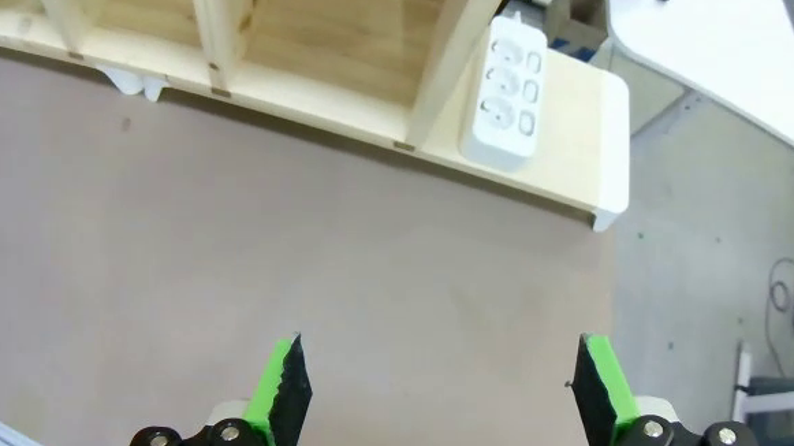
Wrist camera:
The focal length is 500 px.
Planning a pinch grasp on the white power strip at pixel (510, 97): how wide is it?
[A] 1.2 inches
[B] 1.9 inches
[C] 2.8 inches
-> [C]
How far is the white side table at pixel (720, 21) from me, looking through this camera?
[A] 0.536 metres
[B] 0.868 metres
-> [B]
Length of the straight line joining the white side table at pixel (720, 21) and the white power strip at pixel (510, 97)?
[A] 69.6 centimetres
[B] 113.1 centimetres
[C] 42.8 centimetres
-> [A]
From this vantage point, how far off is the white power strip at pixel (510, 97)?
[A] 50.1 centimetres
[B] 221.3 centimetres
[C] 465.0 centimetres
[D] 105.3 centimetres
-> [A]
